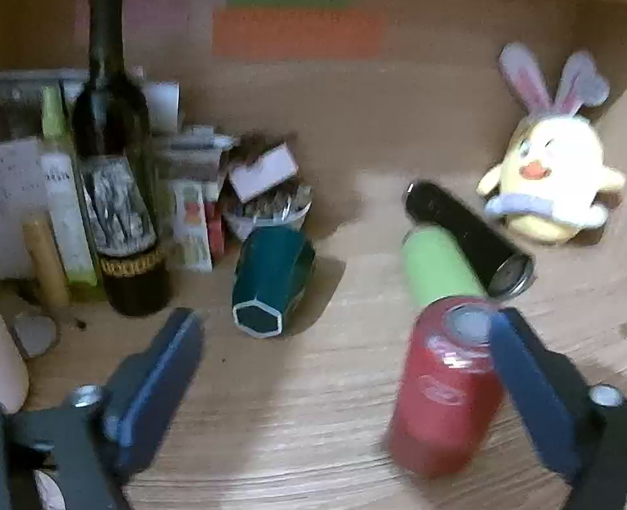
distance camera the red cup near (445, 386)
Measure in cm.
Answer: approx. 17.4 cm
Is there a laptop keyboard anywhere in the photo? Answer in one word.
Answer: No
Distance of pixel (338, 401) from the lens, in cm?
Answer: approx. 29.7 cm
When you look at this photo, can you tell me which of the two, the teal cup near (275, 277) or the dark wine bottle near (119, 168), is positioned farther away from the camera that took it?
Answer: the teal cup
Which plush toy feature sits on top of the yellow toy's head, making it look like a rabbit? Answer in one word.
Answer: Ears
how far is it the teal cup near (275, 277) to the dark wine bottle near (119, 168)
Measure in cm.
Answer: approx. 15.7 cm
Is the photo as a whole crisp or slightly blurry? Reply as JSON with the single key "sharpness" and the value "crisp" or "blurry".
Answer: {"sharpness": "blurry"}
